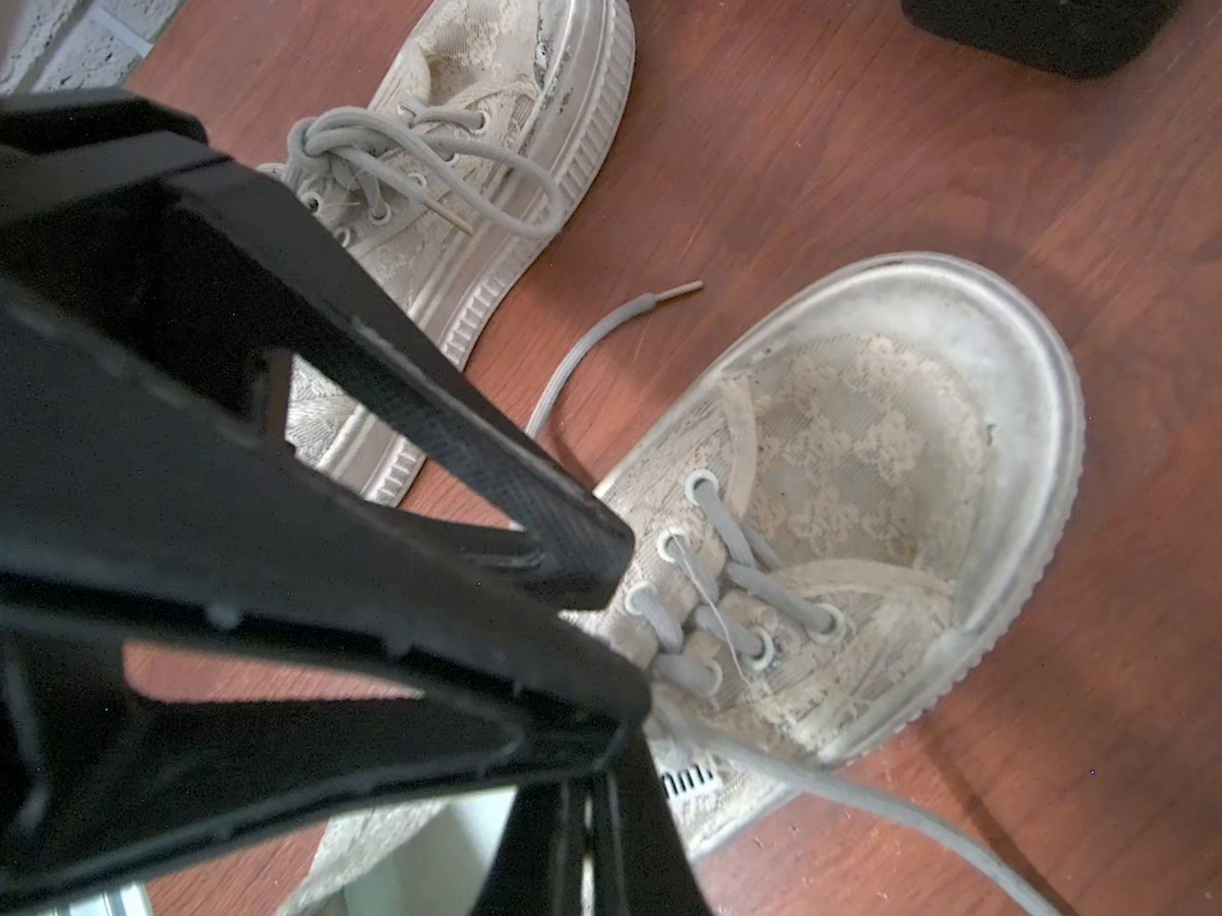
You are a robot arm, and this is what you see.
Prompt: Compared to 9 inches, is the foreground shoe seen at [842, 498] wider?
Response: nope

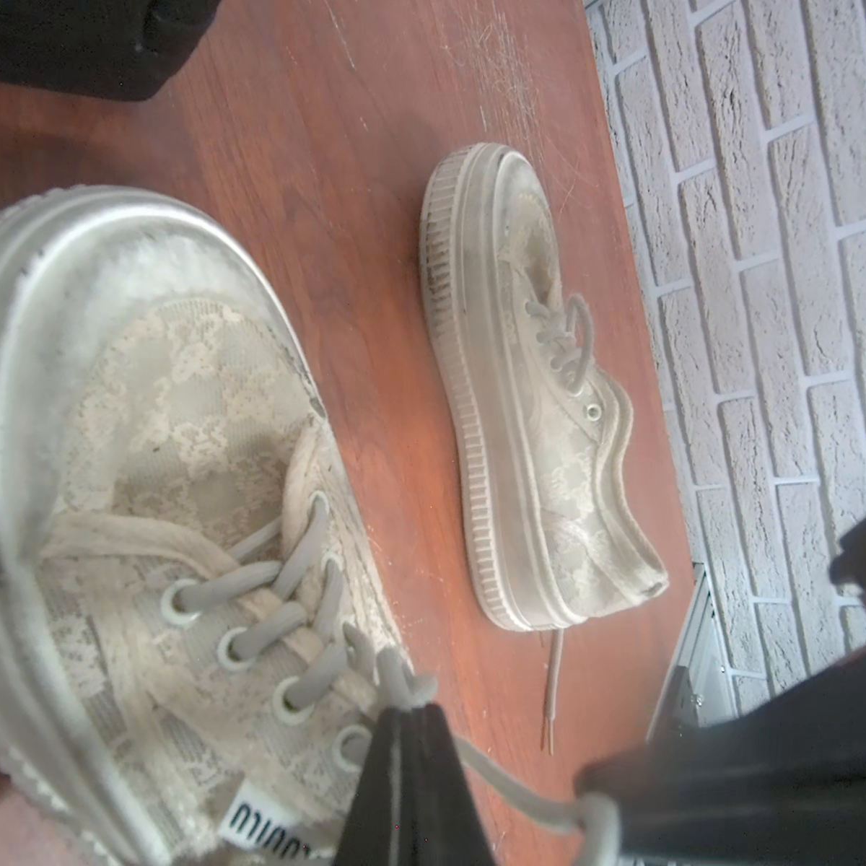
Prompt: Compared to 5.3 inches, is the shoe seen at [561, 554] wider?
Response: nope

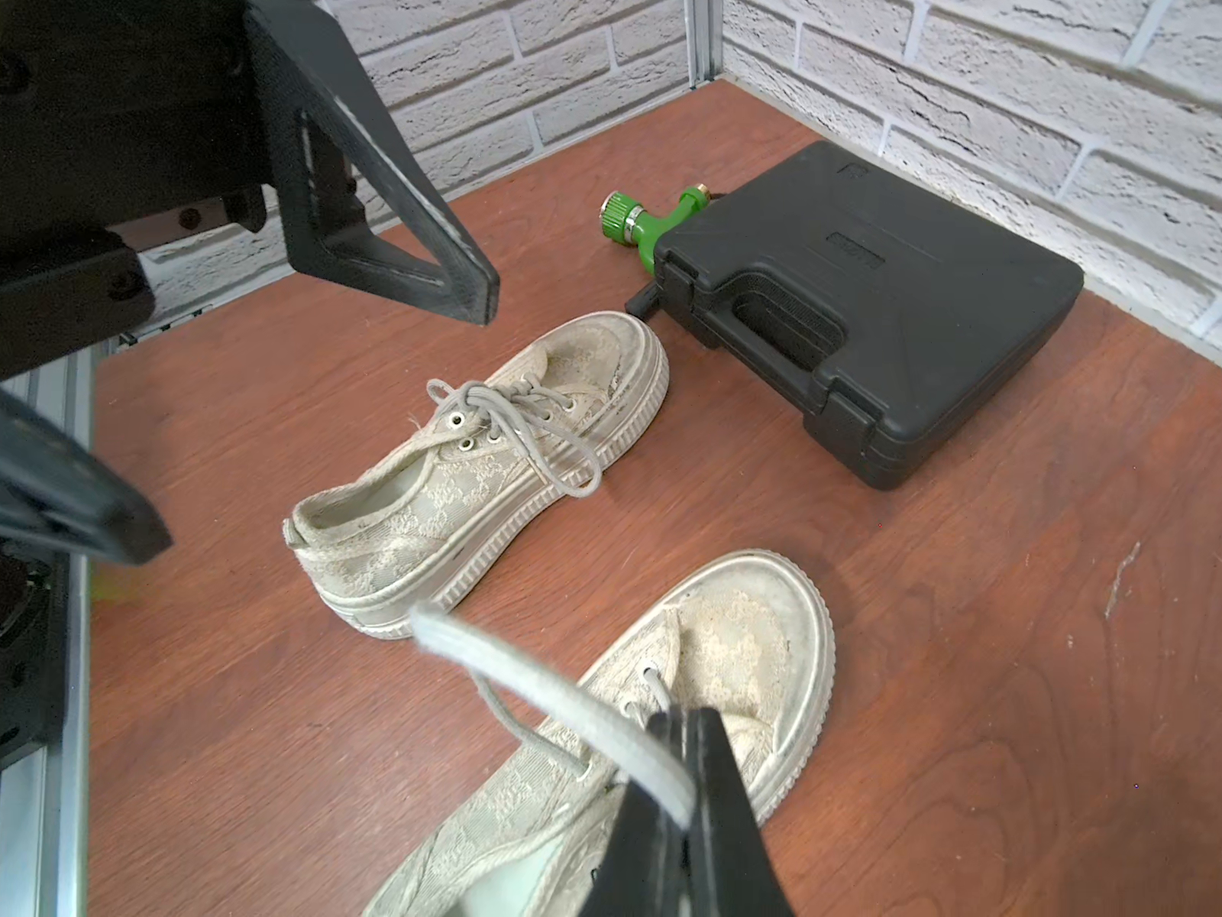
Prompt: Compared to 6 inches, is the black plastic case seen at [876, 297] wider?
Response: yep

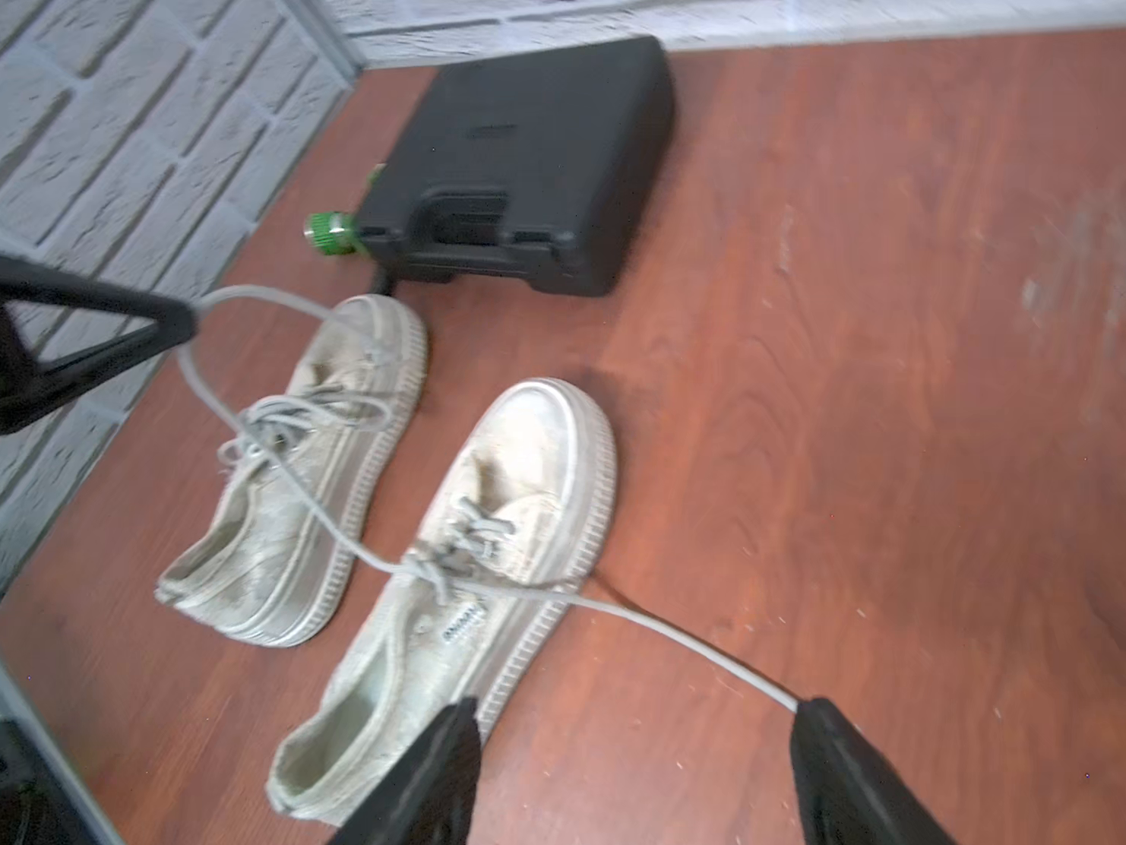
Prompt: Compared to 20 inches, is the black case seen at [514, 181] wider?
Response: nope

